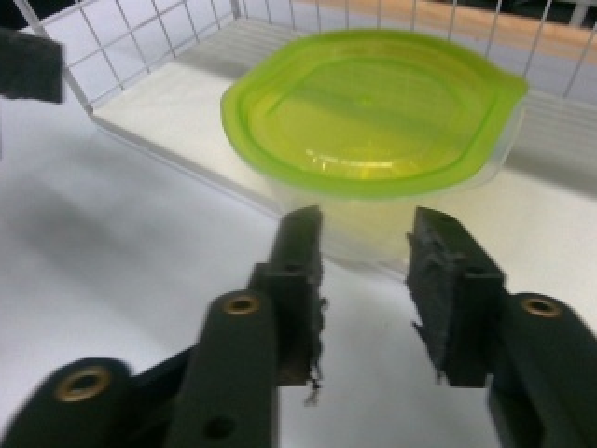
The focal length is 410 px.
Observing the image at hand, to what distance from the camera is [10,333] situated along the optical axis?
0.195 m

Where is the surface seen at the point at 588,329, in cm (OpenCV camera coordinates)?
(4.9, 1.8, 6.5)

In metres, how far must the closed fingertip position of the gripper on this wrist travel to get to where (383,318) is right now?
0.076

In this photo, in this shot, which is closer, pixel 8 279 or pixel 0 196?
pixel 8 279

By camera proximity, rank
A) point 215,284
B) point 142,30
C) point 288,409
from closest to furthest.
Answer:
point 288,409
point 215,284
point 142,30

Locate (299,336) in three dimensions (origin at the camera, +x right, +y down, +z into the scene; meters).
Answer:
(0.000, 0.022, 0.080)

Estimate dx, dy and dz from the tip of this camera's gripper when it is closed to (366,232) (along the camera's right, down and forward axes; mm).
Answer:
(16, -2, 80)

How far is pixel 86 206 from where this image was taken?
0.245 m

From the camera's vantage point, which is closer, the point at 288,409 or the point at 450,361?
the point at 450,361

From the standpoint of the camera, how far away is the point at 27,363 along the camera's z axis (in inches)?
7.25

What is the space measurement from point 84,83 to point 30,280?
0.621 ft

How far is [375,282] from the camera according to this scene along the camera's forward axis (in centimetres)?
18.7

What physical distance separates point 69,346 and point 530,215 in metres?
0.218

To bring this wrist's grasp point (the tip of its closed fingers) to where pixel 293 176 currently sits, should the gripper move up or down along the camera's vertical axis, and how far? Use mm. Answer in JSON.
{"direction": "up", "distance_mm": 20}

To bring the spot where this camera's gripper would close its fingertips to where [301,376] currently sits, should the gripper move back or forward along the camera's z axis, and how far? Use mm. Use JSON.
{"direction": "back", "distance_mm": 29}

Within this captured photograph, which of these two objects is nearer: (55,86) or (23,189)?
(55,86)

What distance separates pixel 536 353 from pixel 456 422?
0.338ft

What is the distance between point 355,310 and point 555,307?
113mm

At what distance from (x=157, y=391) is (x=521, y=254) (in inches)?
6.21

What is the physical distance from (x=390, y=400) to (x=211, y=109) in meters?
0.204

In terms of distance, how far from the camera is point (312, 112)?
16.5 centimetres

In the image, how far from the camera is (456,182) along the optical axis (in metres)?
0.103

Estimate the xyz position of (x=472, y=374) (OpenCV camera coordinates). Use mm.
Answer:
(37, 31, 82)

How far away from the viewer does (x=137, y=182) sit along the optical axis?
253mm

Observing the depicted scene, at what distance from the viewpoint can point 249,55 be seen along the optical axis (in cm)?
30.7

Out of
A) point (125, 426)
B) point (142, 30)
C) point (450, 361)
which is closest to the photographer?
point (125, 426)

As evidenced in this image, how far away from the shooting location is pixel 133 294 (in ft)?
0.659
